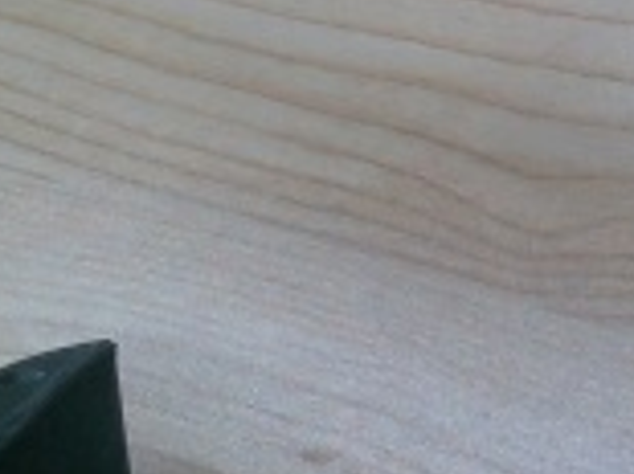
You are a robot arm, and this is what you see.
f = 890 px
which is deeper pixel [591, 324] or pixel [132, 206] Pixel [132, 206].
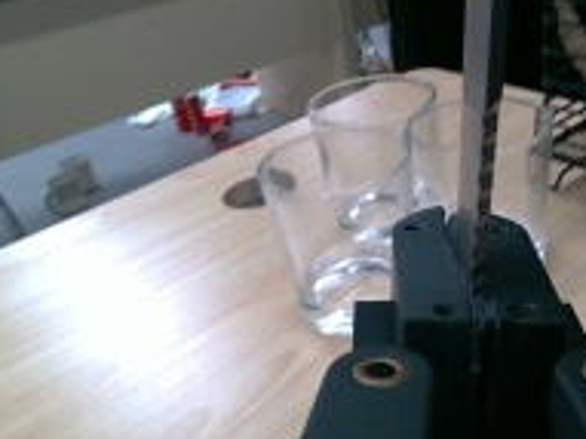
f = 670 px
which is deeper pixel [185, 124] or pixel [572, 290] Pixel [185, 124].
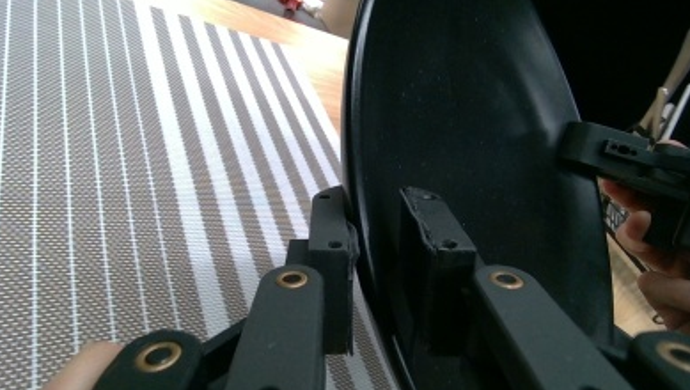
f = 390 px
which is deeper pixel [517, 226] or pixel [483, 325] Pixel [517, 226].
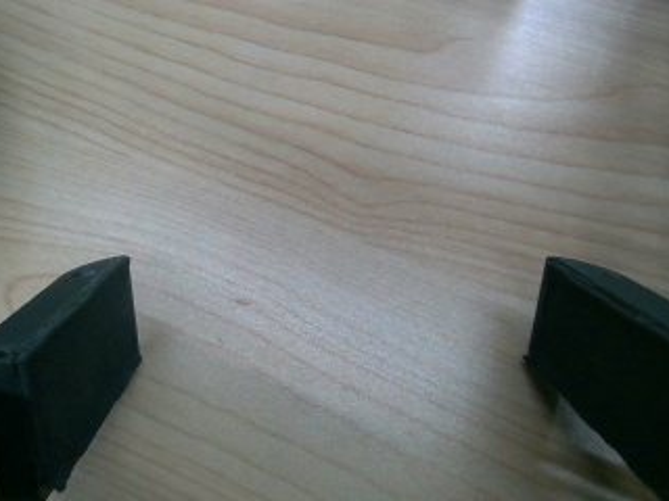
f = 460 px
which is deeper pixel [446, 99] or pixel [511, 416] Pixel [446, 99].
